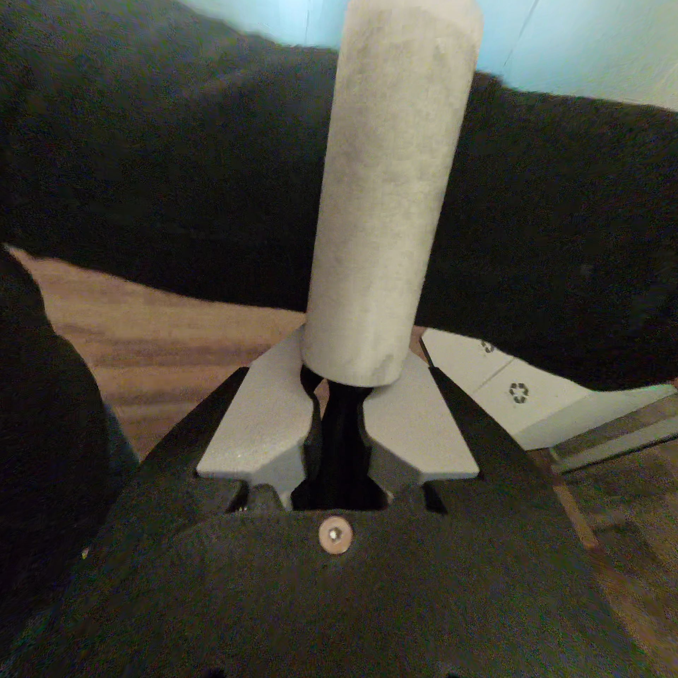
Q1. What depth does the camera see the surface at (628,120) at? No need to be exact.
A1. Approximately 0.08 metres

Q2. Please compare the surface at (21,230) and the surface at (334,392) and say which is nearer to the camera.
A2. The surface at (334,392)

Q3. How far does the surface at (465,411) lie from the point of view of this shot? No need to be exact.
A3. Approximately 0.08 metres

Q4. I'm trying to figure out if the surface at (57,414) or the surface at (540,439) is closer to the camera. Which?
A4. The surface at (57,414)

Q5. Estimate depth: the surface at (64,534). No need to be exact.
A5. Approximately 0.22 metres

Q6. Distance from the surface at (21,230) to the surface at (465,411)? No need to be exact.
A6. Approximately 0.20 metres

